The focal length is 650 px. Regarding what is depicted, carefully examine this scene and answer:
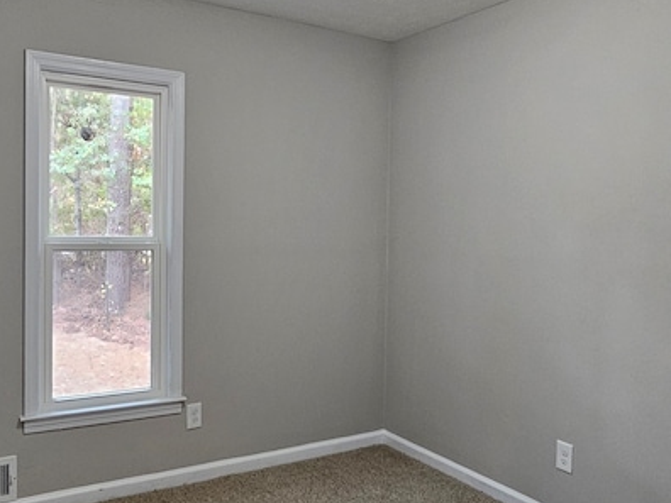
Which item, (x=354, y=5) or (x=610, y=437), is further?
(x=354, y=5)

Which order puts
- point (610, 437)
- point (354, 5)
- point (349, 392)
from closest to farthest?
1. point (610, 437)
2. point (354, 5)
3. point (349, 392)

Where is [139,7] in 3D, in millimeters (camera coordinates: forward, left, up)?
(3049, 937, 1166)

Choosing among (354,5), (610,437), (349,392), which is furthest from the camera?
(349,392)

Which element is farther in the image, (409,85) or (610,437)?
(409,85)

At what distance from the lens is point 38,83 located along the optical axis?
9.19 ft

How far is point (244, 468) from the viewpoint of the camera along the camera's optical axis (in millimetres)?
3453

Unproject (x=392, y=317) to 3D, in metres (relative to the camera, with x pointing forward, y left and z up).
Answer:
(3.93, -0.34, -0.40)

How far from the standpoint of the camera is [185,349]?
326 cm

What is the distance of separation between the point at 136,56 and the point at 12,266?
1134 millimetres

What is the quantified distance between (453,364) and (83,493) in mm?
1946

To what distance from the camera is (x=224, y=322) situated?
3377mm

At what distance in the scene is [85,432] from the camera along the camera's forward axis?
2.99 meters

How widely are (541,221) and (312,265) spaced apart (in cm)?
127

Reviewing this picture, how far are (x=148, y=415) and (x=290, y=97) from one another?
5.99 feet

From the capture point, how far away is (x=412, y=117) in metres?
3.76

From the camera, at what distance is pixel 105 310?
3.09 meters

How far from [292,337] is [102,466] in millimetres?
1172

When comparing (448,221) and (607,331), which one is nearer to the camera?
(607,331)

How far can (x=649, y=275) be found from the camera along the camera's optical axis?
2.63 meters

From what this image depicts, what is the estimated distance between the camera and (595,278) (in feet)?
9.27

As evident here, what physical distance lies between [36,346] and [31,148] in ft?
2.90

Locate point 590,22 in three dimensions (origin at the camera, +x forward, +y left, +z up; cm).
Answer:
(282, -108, 98)
